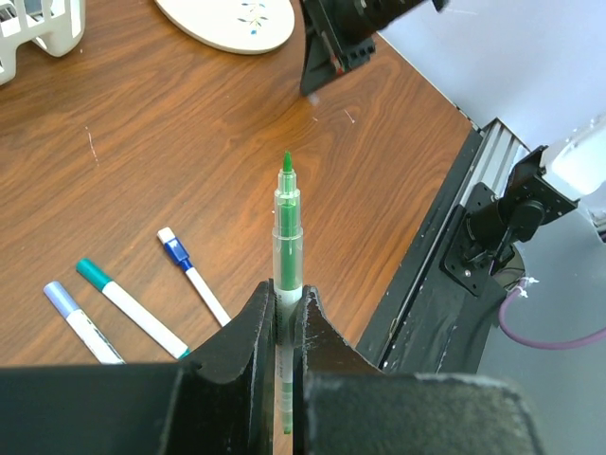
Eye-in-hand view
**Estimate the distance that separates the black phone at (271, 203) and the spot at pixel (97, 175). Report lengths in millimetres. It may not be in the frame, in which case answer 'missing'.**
missing

